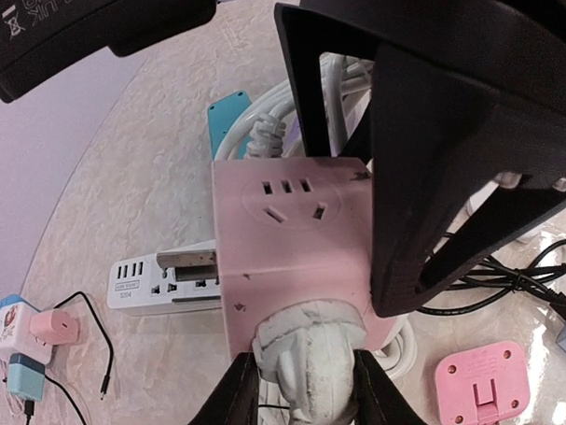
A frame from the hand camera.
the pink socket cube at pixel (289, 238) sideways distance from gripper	0.4 cm left.
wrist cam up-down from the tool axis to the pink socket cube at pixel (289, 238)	4.2 cm up.
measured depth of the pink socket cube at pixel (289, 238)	8.4 cm.
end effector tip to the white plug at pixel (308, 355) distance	2.2 cm.
